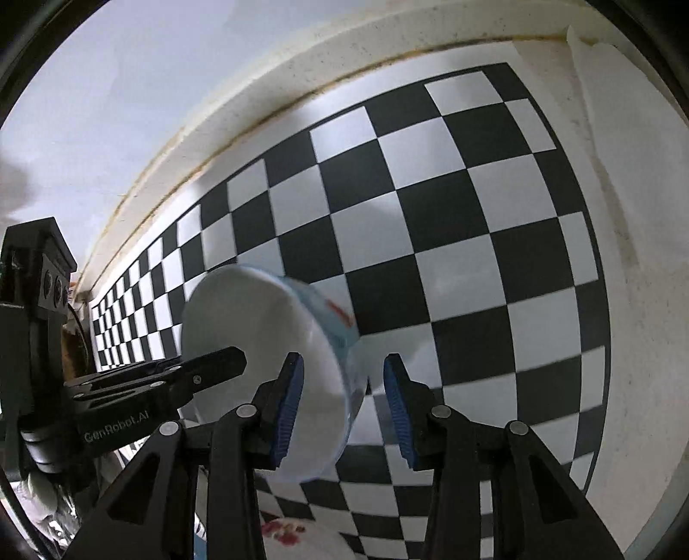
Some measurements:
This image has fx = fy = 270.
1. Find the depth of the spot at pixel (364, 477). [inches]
6.4 in
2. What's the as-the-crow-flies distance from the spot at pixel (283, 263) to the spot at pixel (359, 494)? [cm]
18.9 cm
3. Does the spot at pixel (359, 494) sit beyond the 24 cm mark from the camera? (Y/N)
N
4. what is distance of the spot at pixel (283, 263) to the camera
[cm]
18.0 cm
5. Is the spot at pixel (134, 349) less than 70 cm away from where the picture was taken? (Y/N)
Y
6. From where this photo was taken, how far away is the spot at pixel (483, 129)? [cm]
11.8 cm
